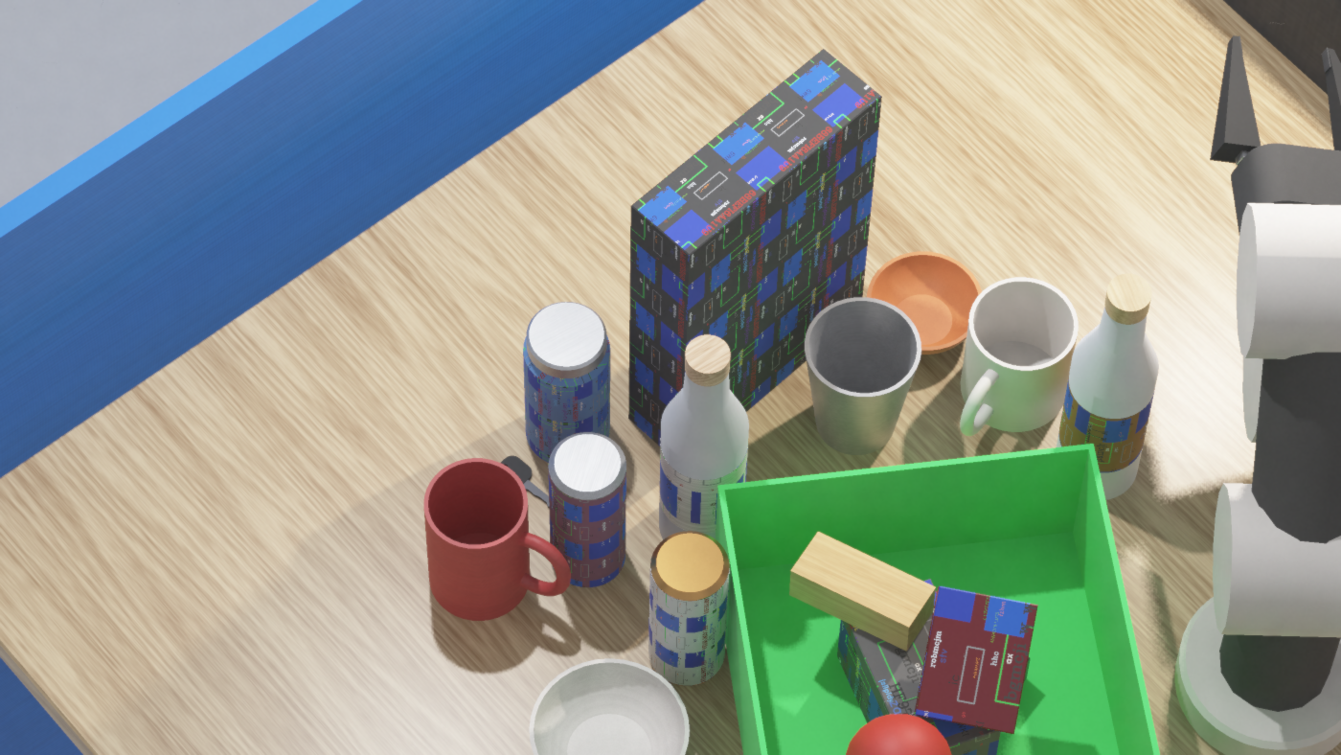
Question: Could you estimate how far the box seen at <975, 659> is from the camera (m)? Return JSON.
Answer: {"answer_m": 2.88}

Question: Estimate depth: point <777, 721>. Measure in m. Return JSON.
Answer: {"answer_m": 2.99}

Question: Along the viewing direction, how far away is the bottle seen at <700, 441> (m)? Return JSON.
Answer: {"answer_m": 2.93}

